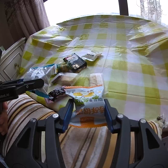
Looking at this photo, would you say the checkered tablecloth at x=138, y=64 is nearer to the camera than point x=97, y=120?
No
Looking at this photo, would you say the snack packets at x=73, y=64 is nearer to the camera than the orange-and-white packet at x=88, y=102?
No
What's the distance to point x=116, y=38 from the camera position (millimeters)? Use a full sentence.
The distance between the lens and point x=116, y=38 is 356 millimeters.
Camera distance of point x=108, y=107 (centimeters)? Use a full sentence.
Point x=108, y=107 has a depth from the camera of 9 centimeters.
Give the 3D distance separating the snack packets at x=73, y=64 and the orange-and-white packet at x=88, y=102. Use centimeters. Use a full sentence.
The distance separating the snack packets at x=73, y=64 and the orange-and-white packet at x=88, y=102 is roughly 22 centimeters.
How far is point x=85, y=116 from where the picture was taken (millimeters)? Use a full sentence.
Point x=85, y=116 appears at a camera distance of 102 millimeters.
